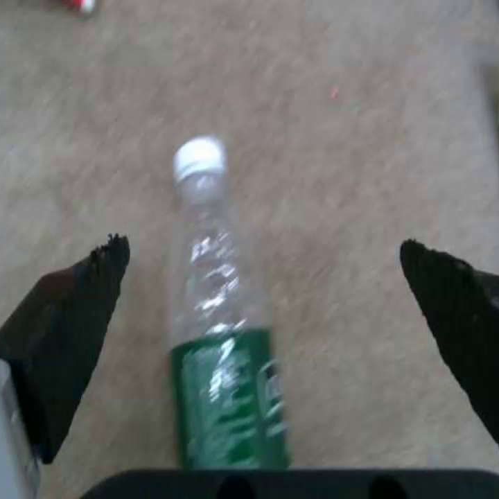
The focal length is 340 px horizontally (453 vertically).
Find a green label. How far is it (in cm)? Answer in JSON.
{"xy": [229, 397], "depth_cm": 16.3}
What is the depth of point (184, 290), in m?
0.183
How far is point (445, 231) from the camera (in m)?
0.313
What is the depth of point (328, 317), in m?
0.258
